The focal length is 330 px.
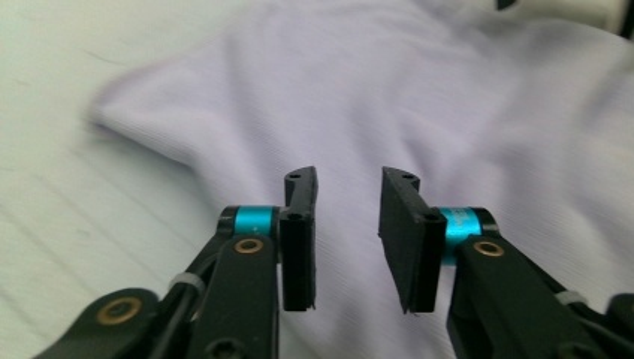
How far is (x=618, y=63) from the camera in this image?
9.89 inches

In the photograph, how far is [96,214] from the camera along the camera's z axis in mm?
153

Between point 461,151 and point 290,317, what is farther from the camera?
point 461,151

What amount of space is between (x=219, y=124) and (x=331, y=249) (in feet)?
0.32

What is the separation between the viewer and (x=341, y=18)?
0.889 ft

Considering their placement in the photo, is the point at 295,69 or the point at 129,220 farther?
the point at 295,69

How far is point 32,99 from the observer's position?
18.7 cm

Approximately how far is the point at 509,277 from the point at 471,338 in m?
0.02

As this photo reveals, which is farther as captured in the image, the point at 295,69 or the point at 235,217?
the point at 295,69

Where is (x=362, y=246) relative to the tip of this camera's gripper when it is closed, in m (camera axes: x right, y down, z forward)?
(0.013, 0.025, 0.046)

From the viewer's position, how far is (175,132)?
17.6cm

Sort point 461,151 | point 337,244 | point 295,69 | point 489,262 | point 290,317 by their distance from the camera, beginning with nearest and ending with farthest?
point 489,262
point 290,317
point 337,244
point 461,151
point 295,69

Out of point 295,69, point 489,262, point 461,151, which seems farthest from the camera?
point 295,69

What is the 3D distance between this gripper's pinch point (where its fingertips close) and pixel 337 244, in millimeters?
50

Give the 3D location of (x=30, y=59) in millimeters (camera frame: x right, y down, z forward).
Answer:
(-182, -76, 204)

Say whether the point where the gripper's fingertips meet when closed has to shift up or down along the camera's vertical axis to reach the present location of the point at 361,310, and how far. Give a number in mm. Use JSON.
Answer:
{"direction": "down", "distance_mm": 50}

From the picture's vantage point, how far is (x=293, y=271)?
0.08m

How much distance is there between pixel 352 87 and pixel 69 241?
181 mm

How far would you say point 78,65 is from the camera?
206 mm

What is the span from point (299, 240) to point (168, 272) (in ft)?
0.31

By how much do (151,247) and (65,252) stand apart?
0.04 meters

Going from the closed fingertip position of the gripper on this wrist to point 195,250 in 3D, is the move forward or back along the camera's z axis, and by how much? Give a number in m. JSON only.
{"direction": "forward", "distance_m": 0.035}

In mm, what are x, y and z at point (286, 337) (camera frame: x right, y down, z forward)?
(-13, 65, 133)

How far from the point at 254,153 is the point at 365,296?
0.10 m

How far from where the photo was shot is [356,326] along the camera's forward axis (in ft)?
0.45

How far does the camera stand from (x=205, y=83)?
209 mm

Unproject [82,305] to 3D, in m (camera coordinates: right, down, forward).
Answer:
(-0.095, 0.051, 0.131)
